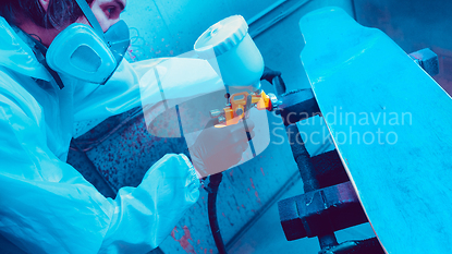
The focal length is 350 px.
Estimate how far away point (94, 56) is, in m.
0.592
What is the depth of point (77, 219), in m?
0.505
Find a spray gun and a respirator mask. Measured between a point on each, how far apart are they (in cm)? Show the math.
Spray gun: at (235, 70), depth ~ 68.7 cm
Respirator mask: at (85, 40), depth ~ 57.3 cm
Offset across the image ~ 23.6 cm
Depth offset = 68.7 - 57.3 = 11.4 cm
Total distance = sqrt(offset across the image**2 + depth offset**2) = sqrt(23.6**2 + 11.4**2) = 26.2 cm
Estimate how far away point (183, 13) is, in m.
0.901
